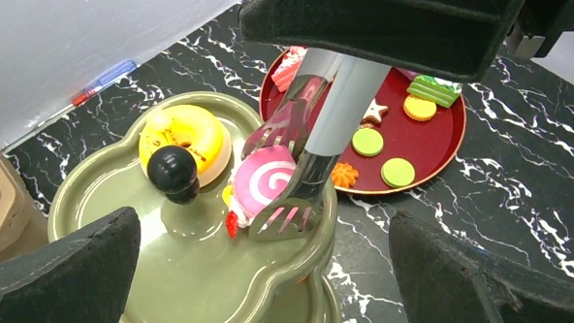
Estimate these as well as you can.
Sliding the black knob straight sideways in the image until it meets the pink swirl pastry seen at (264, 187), which direction would it travel: right or left?
Answer: right
Putting the black knob and the pink swirl pastry in a lunchbox without changing their sideways order in the image, on which side does the pink swirl pastry end up: right or left?
Answer: right
